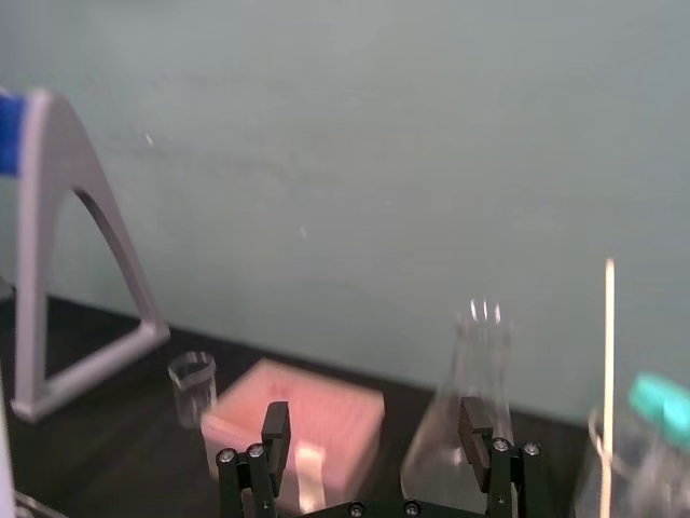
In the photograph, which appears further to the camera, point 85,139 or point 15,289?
point 15,289

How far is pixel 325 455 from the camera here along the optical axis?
274mm

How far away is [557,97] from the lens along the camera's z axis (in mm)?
533

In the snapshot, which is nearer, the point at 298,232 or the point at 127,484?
the point at 127,484

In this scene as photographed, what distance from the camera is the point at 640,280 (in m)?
0.568

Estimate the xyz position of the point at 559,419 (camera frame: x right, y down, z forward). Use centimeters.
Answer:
(19.3, 14.1, 38.8)

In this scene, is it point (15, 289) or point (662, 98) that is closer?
point (662, 98)

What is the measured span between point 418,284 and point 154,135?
54.7 cm

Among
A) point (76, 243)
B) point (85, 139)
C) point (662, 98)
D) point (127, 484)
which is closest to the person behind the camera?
point (127, 484)

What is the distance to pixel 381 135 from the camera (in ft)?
2.059

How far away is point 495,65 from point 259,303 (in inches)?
22.13

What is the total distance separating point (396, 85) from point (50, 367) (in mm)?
551

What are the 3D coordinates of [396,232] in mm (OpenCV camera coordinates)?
(74, -52, 669)

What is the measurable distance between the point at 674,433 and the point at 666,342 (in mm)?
453

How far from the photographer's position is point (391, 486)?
31.9 centimetres

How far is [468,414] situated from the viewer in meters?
0.165

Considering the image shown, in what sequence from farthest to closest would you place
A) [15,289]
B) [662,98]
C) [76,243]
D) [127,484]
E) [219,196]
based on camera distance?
1. [76,243]
2. [219,196]
3. [15,289]
4. [662,98]
5. [127,484]

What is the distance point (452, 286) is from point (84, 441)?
509mm

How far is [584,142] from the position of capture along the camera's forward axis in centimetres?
53.9

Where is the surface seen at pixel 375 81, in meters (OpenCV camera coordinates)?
(0.038, -0.263, 0.605)

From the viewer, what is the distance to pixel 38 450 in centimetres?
34.3

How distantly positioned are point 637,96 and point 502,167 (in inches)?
6.69

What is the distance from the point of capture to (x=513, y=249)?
61.4 centimetres
